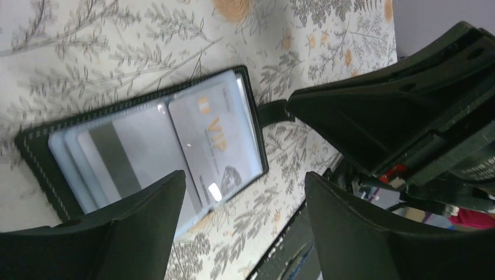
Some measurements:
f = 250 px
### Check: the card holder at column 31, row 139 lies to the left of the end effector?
Yes

